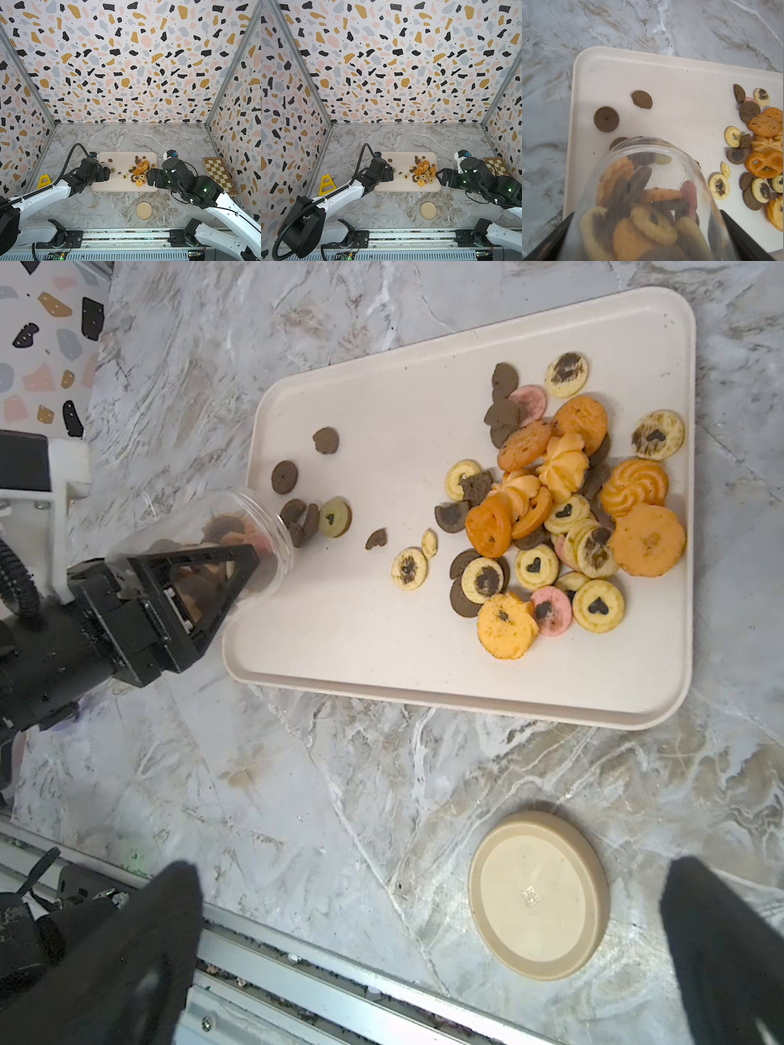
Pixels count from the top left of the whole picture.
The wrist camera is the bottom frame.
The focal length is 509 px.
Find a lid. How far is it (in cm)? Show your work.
Location: (539, 891)
Opposite edges: (499, 959), (579, 830)
Apparent span = √((579 − 499)² + (959 − 830)²) = 152 px
Actual span ≈ 8.7 cm
Distance = focal length × actual span / apparent span = 509 × 8.7 / 152 = 29.1 cm
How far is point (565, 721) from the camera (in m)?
0.325
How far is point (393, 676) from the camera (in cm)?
38.6
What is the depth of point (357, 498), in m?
0.431
